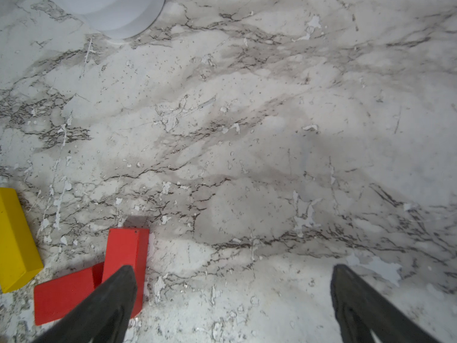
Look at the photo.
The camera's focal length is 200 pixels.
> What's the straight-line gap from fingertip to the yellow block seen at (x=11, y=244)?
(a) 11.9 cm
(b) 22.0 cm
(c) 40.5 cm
b
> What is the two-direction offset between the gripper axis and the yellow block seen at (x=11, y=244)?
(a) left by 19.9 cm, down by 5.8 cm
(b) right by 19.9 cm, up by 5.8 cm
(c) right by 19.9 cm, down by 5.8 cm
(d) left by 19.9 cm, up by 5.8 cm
a
